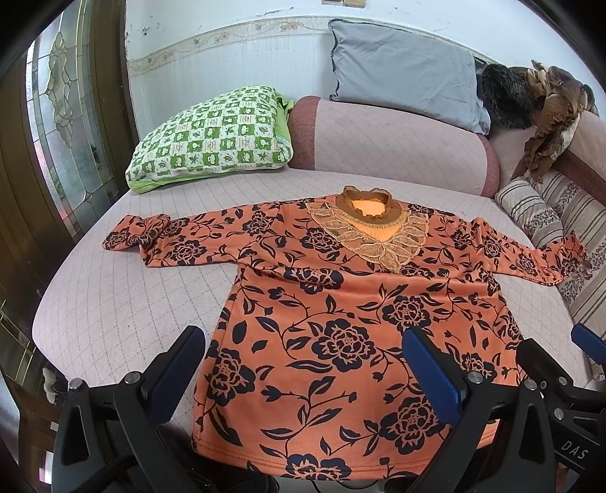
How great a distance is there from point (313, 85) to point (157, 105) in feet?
2.61

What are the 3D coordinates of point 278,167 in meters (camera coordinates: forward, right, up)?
(0.610, -0.066, 0.255)

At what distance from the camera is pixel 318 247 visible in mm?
390

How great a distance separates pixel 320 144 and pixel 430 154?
1.168 feet

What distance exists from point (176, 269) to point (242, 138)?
0.39m

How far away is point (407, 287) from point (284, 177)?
0.46 metres

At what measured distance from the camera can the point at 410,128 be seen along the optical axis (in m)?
0.61

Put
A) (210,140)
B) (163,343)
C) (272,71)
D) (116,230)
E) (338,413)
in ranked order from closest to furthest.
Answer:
(338,413) < (163,343) < (116,230) < (210,140) < (272,71)

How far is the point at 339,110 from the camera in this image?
0.64 meters

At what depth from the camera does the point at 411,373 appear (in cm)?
22.3

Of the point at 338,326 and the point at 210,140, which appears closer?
the point at 338,326

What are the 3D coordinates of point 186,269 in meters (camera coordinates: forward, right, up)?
(0.354, -0.192, -0.016)

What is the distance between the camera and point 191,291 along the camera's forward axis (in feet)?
1.05

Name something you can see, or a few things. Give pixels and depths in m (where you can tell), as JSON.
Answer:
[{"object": "glass door", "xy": [60, 125]}, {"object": "grey pillow", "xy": [405, 72], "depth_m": 0.559}, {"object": "pink bolster", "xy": [390, 144], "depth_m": 0.624}, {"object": "green checked pillow", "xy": [212, 137], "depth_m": 0.530}]

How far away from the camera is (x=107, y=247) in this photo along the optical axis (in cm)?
38.1

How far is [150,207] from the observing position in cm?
51.1

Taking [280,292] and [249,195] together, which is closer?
[280,292]

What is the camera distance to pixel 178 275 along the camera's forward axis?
13.52 inches
